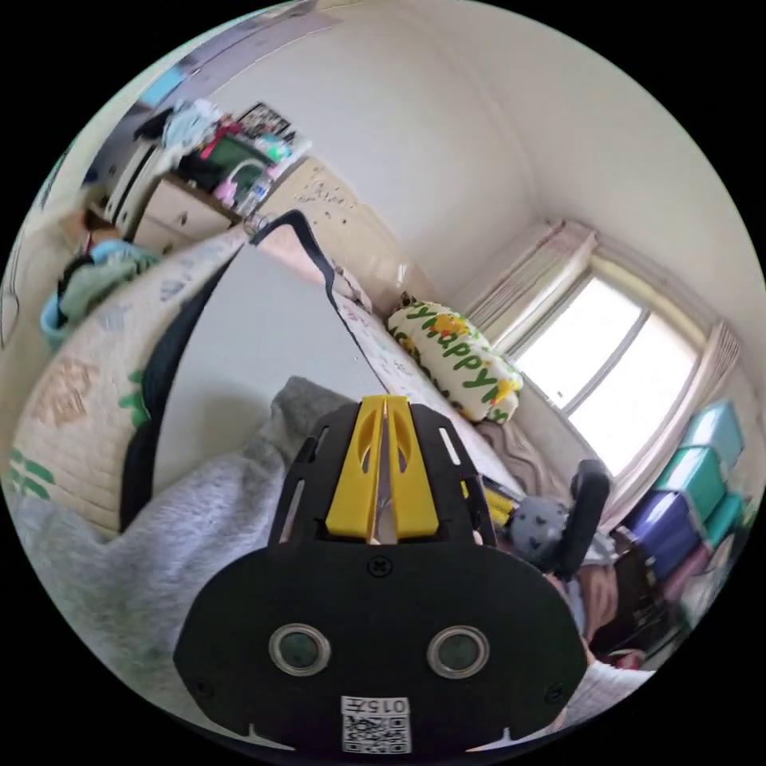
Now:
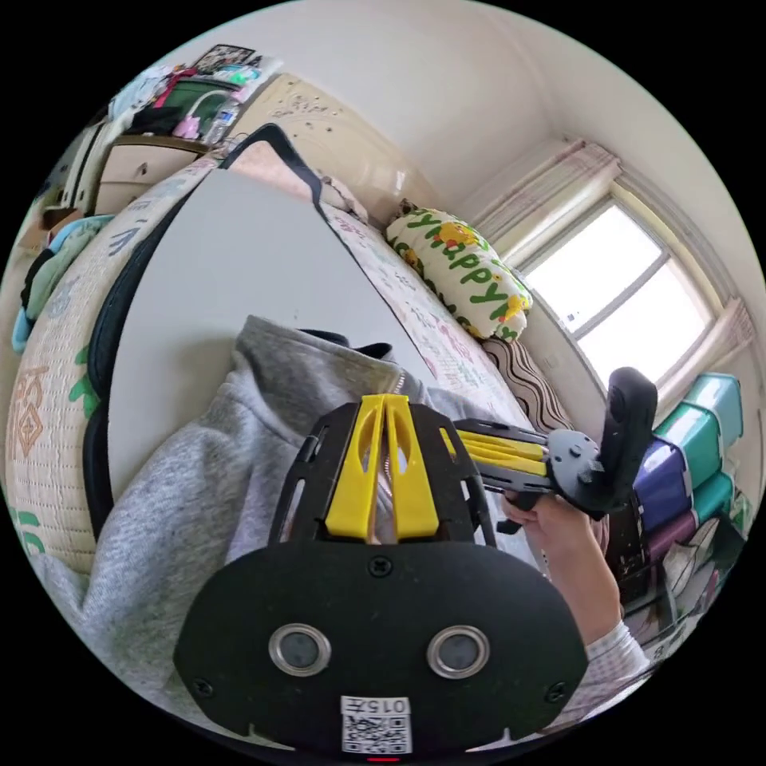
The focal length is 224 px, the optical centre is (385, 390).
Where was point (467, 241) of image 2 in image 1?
[460, 331]
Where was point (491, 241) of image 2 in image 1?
[482, 329]
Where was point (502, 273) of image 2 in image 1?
[492, 358]
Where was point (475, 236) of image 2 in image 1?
[467, 326]
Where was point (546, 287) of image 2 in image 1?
[533, 370]
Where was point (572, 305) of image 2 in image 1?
[558, 383]
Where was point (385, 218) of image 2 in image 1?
[387, 309]
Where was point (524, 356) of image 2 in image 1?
[517, 435]
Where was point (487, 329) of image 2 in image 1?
[480, 412]
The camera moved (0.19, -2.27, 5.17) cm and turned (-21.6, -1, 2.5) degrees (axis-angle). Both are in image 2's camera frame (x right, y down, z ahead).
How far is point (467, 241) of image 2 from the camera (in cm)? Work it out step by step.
In image 1: (460, 331)
Lens distortion: too large to triangulate
Estimated depth ≈ 112.6 cm
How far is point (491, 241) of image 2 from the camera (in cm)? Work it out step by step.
In image 1: (482, 329)
Lens distortion: too large to triangulate
Estimated depth ≈ 147.4 cm
